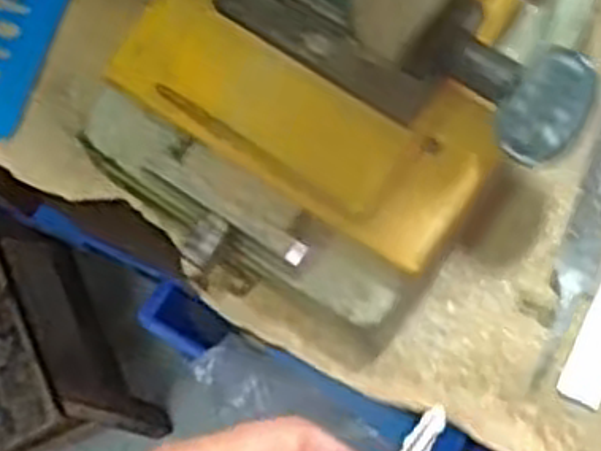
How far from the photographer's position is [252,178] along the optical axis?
0.452m

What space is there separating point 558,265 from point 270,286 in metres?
0.138

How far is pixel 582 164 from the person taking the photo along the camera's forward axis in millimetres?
507

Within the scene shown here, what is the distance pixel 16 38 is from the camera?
56.2 cm

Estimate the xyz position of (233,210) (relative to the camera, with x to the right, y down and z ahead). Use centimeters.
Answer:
(-2.8, -0.6, 45.8)

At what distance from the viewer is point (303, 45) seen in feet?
1.449

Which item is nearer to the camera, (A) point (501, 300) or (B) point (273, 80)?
(B) point (273, 80)

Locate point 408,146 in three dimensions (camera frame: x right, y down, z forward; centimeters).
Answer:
(4.5, -3.3, 44.0)

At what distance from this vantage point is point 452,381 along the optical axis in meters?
0.490

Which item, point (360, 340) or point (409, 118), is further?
point (360, 340)

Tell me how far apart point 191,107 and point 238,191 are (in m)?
0.040

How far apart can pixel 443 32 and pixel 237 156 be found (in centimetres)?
10.3

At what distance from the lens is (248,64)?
44.5cm

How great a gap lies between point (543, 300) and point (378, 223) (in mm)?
102

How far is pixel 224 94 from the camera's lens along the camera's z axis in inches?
17.56

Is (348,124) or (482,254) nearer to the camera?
(348,124)

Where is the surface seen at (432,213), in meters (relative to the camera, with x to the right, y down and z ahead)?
(0.055, -0.005, 0.442)

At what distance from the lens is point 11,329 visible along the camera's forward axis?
103.7cm

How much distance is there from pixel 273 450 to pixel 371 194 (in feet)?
0.522

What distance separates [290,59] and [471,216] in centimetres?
12.8

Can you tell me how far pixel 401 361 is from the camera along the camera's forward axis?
0.498 m
